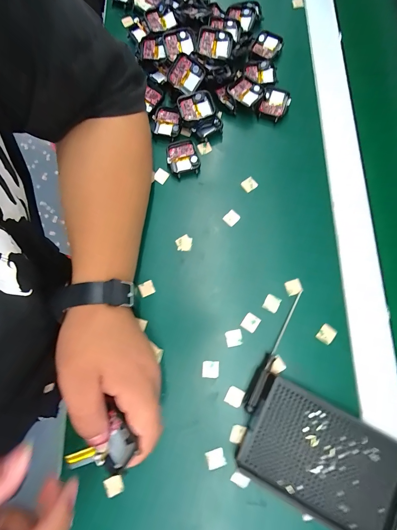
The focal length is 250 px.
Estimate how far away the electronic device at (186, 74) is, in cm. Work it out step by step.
Endpoints: (194, 58), (174, 88)
Physical size ≈ 4.5 cm
Size in the image = sqrt((194 - 174)^2 + (88 - 58)^2) = 36 px
Depth = focal length * physical size / size in the image = 250 * 4.5 / 36 = 31.2 cm
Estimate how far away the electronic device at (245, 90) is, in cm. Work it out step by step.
Endpoints: (230, 84), (259, 100)
Physical size ≈ 4.2 cm
Size in the image = sqrt((259 - 230)^2 + (100 - 84)^2) = 33 px
Depth = focal length * physical size / size in the image = 250 * 4.2 / 33 = 31.8 cm
